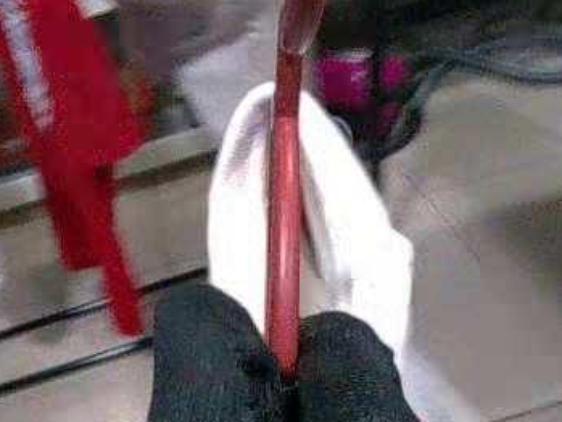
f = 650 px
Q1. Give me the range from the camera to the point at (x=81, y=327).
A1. 1.145 m.

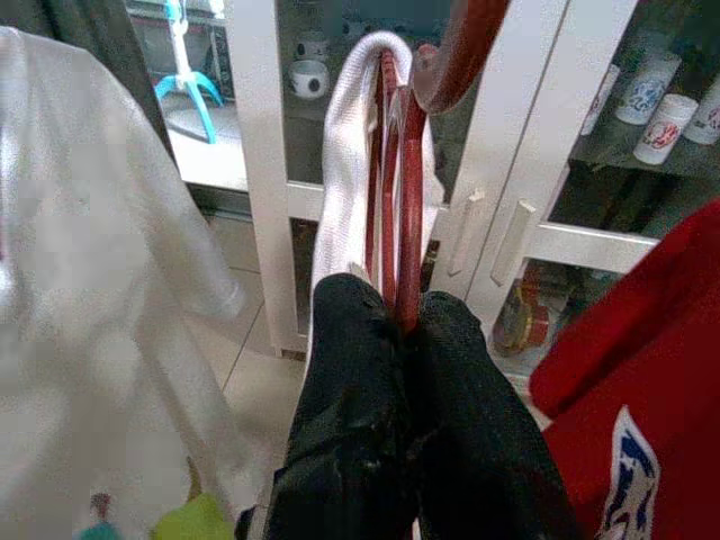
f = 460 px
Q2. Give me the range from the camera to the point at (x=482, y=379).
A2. 0.068 m.

